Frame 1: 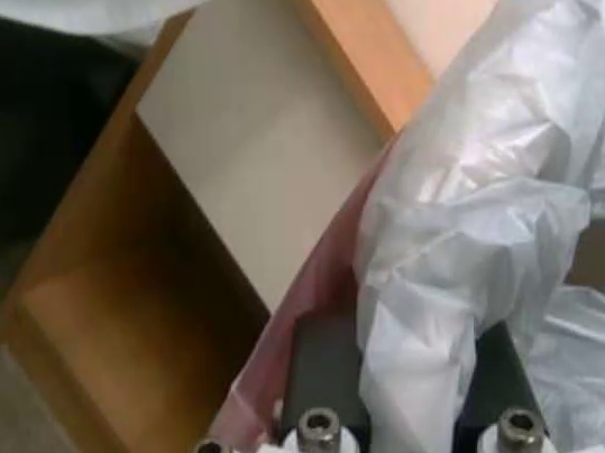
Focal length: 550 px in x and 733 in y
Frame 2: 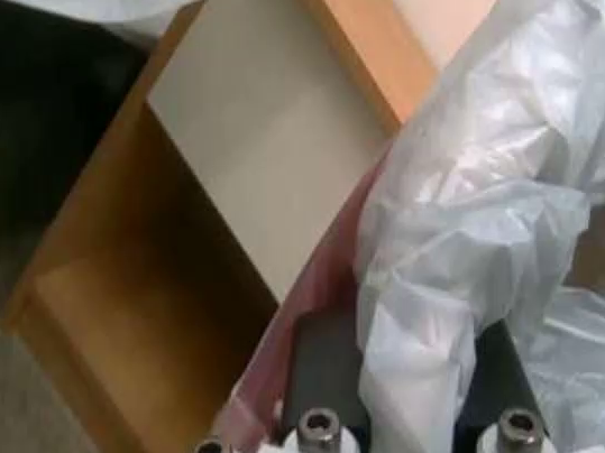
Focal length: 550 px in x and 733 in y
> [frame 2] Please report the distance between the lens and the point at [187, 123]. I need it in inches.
19.2 inches
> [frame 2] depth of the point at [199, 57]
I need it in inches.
18.5 inches
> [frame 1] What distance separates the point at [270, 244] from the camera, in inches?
18.5 inches
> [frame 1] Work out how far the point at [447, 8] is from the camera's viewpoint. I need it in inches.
27.9 inches
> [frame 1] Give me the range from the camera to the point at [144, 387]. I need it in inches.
25.0 inches
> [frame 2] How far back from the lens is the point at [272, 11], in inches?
17.3 inches
